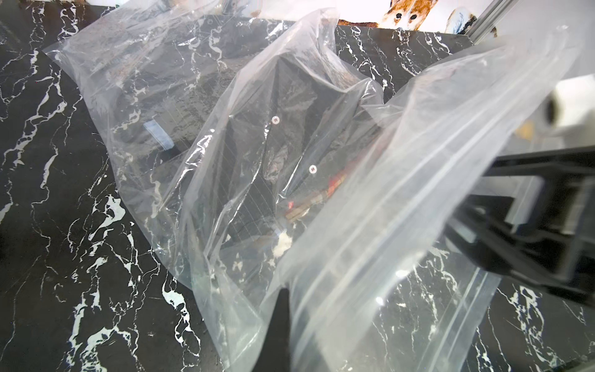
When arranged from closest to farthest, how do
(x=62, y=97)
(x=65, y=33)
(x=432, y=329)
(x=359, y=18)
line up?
1. (x=432, y=329)
2. (x=62, y=97)
3. (x=65, y=33)
4. (x=359, y=18)

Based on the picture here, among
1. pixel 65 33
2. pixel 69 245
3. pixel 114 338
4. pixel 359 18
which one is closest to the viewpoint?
pixel 114 338

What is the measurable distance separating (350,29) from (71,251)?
2.157ft

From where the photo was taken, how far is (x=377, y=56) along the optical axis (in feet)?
1.620

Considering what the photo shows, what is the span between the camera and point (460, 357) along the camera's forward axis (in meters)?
0.287

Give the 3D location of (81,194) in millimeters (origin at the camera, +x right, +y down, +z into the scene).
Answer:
(-289, 16, 286)

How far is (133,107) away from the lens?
0.340 meters

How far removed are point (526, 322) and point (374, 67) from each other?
0.506m

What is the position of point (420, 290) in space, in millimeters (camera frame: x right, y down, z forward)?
(195, 153, 312)

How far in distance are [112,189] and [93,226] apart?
1.98 inches

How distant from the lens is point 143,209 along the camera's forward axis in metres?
0.289

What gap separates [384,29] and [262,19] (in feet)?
1.040

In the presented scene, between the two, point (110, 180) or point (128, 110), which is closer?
point (110, 180)

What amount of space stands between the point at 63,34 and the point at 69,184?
0.969 ft

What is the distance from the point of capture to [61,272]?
250 millimetres

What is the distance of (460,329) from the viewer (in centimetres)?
30.1

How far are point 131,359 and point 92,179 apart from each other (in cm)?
22.4

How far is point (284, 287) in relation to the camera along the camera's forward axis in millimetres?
84

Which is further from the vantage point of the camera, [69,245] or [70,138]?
[70,138]

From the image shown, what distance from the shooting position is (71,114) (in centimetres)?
32.6

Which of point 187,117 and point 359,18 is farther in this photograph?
point 359,18

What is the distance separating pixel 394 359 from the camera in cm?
27.3

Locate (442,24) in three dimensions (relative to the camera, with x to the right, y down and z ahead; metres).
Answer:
(0.428, -0.417, 0.587)
